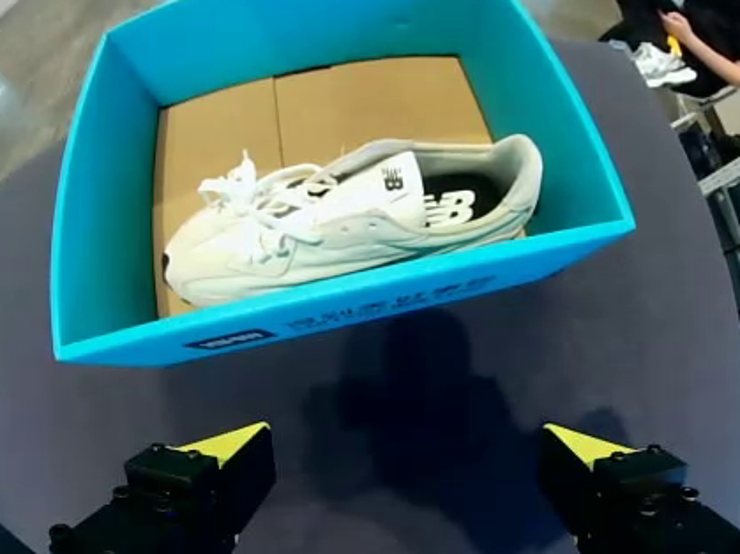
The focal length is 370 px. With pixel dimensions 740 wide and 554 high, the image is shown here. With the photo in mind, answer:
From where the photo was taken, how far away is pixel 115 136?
26.4 centimetres

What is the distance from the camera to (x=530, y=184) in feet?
0.695

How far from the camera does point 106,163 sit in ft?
0.821

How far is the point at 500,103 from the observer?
312mm

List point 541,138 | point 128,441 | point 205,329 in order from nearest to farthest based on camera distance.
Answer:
point 205,329 → point 541,138 → point 128,441

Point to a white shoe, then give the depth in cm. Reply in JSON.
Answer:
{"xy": [347, 214], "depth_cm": 22.1}

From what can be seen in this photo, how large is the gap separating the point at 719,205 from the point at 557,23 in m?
1.309

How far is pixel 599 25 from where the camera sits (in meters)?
1.497

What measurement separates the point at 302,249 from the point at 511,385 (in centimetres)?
21.1

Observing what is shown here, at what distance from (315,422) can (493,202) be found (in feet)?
0.755

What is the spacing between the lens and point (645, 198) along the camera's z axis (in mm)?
344

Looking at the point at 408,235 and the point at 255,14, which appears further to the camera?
the point at 255,14

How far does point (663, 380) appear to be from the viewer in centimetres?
29.5

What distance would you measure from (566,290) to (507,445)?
0.510 ft

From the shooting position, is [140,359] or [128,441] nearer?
[140,359]

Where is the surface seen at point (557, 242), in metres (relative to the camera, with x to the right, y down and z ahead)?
(0.101, -0.020, 0.184)

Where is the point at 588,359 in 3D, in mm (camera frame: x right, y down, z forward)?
(206, 77, 303)

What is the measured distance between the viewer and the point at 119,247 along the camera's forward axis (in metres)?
0.261
